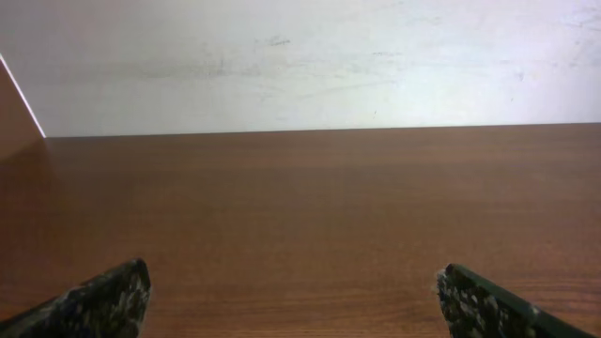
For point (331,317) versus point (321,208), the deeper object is point (321,208).
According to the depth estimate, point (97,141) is 62.0 cm from the camera.
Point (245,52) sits 55.5 cm from the camera.
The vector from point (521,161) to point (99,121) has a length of 79.3 cm.
